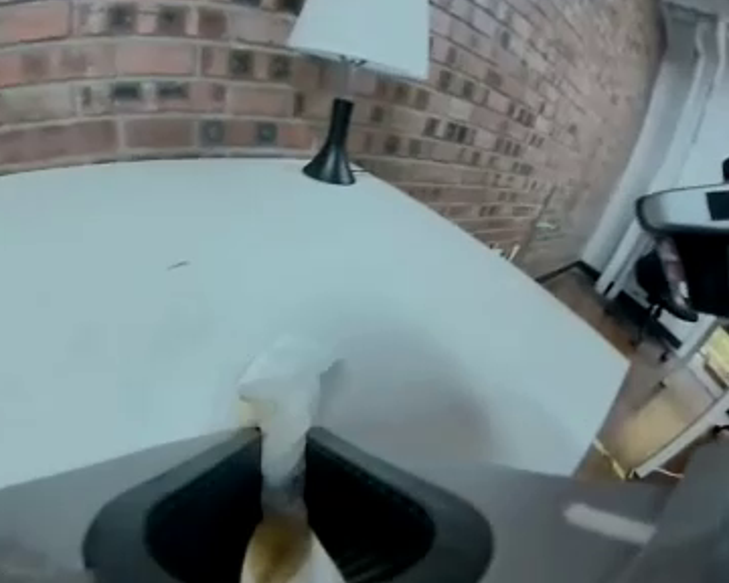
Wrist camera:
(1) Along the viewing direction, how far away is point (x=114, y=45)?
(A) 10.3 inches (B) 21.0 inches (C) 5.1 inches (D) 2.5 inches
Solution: A
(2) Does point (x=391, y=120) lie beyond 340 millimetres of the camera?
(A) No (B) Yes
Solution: B
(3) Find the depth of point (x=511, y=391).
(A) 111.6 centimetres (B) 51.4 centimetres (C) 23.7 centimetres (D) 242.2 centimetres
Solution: C
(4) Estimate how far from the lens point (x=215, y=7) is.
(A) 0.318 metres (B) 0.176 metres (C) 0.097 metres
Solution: A
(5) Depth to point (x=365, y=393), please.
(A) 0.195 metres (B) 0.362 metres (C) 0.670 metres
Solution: A
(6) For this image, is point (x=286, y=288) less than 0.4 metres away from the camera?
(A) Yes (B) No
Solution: A
